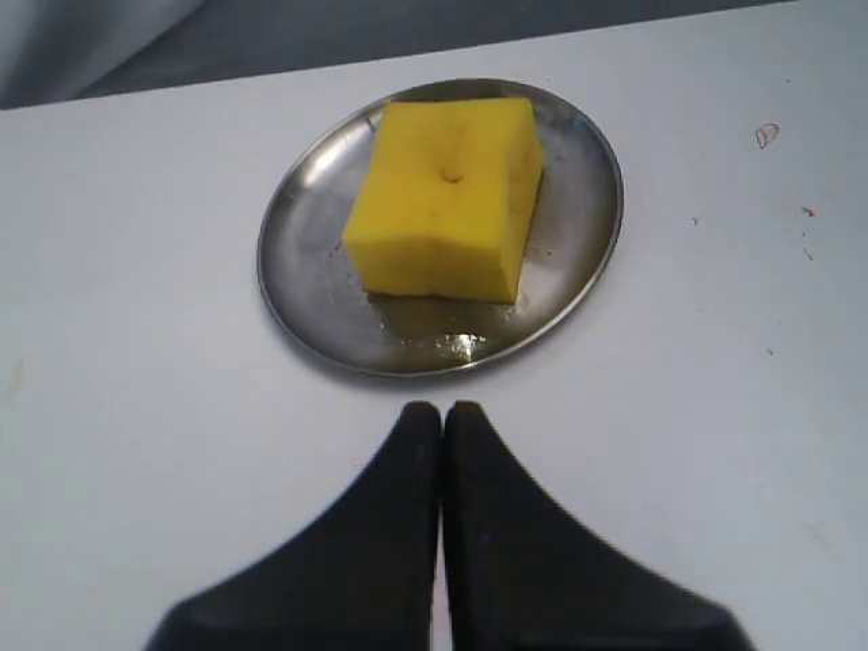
3D distance between the round steel plate at column 577, row 231 and the yellow sponge at column 448, row 197: 9.4 cm
the yellow sponge width, estimated: 12.2 cm
camera range to the round steel plate: 44.7 cm
